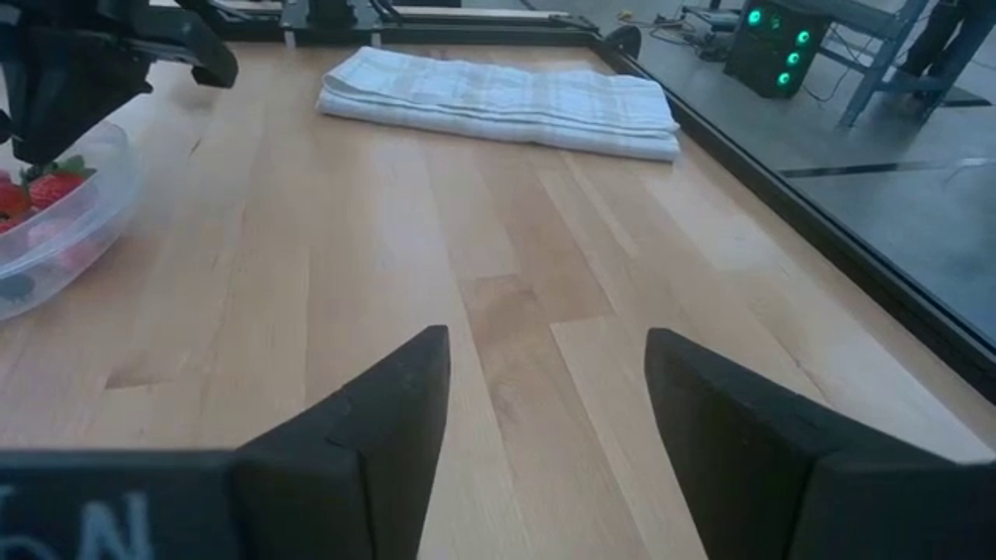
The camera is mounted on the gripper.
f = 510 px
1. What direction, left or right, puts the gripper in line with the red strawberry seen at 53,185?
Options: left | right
left
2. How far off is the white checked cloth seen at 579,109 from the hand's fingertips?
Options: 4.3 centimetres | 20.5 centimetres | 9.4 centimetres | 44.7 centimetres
44.7 centimetres
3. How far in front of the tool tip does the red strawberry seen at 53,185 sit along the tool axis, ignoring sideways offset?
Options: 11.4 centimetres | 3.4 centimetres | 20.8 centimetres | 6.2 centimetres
20.8 centimetres
